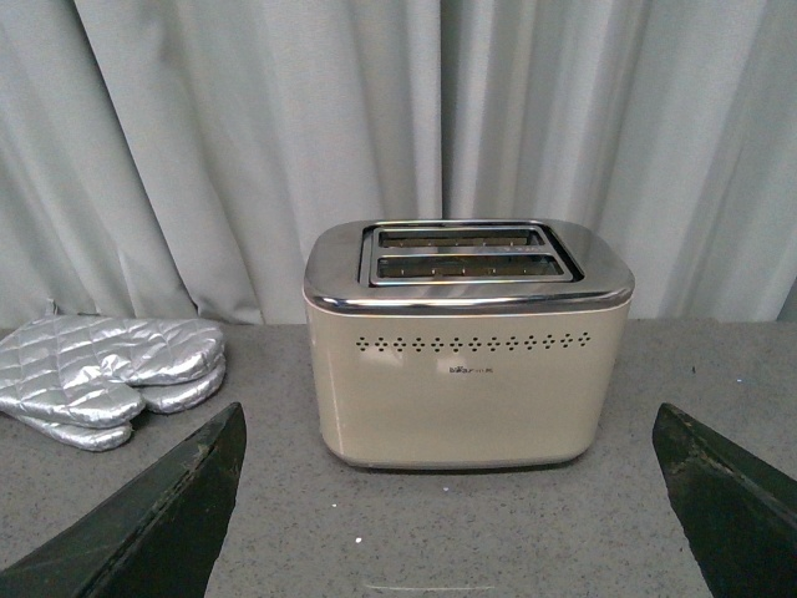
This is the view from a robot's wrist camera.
Gripper aimed at the toaster seen at (466,335), within 2in? Return a boolean.
false
Forward gap along the gripper's pointing direction between gripper tips and the toaster seen at (466,335)?
8.4in
